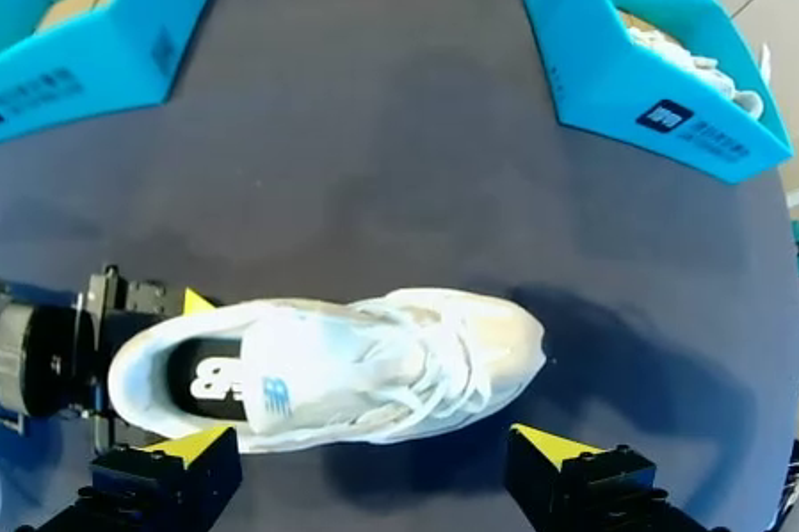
Input: If this photo were flipped top to bottom, which half would the black insole at (203, 390) appear in, left or right?
A. left
B. right
Output: A
Input: In a horizontally flipped copy of this photo, which side of the white sneaker at (413, 363) would the blue logo at (274, 392) be on: right or left?
A. left
B. right
Output: B
Input: Suppose the blue logo at (274, 392) gets bumped leftward in the photo. Does that move it toward the centre?
A. no
B. yes
Output: A
Input: A tool is carried from the black insole at (203, 390) straight over to the white sneaker at (413, 363). Does it head right or left in the picture?
A. left
B. right
Output: B
